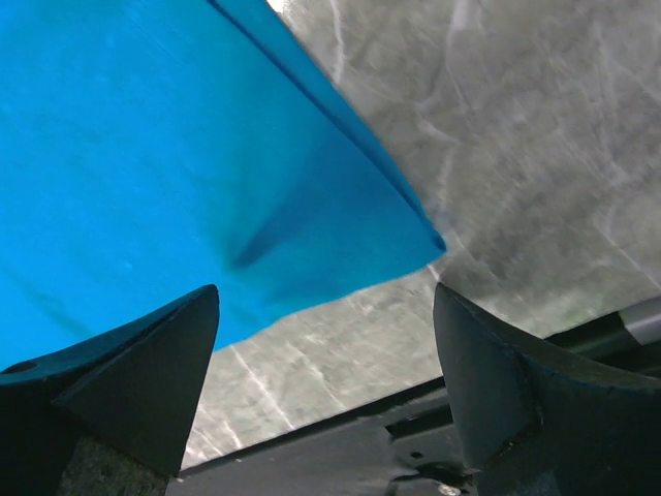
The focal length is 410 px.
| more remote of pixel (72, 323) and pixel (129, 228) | pixel (72, 323) |
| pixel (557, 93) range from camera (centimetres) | 10.3 |
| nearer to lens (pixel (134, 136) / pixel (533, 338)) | pixel (533, 338) |
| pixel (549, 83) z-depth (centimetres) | 10.2 |
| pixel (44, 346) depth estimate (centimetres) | 22.7 |
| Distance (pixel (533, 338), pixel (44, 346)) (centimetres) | 25.2 |
